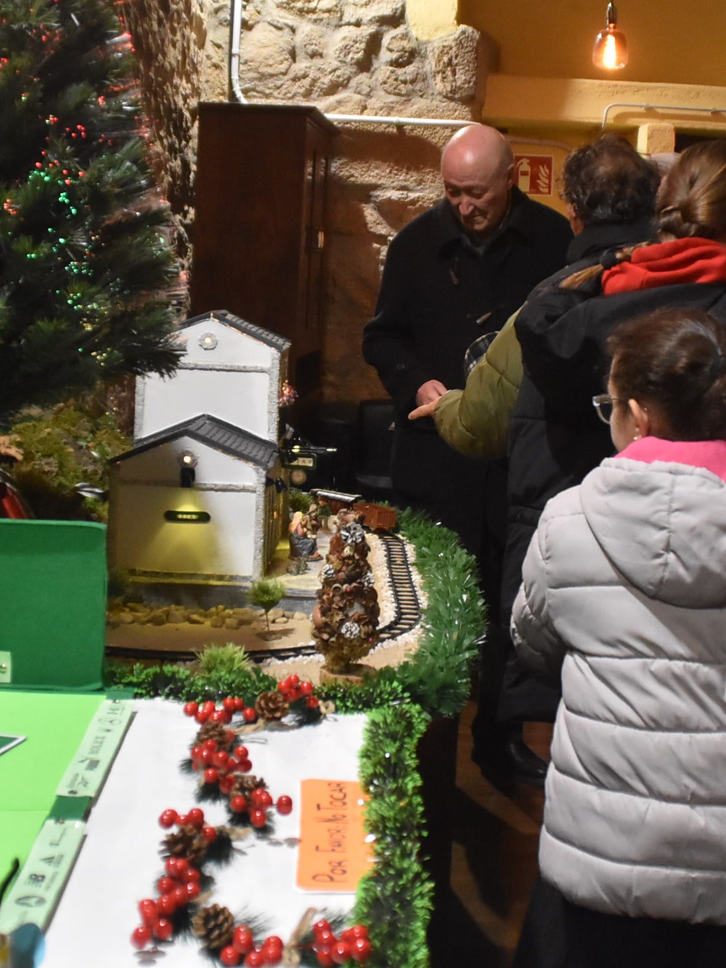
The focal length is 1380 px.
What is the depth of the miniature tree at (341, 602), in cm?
182.8
